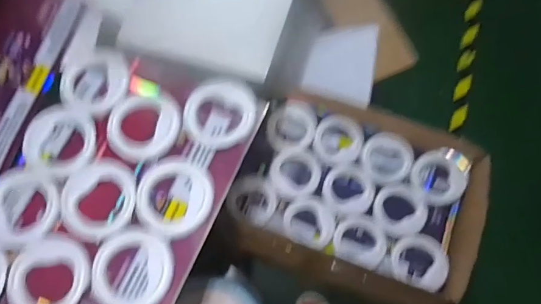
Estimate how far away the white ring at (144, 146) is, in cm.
72.0
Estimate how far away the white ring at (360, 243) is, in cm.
98.4
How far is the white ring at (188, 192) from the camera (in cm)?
67.7
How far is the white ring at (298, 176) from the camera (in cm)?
105.0
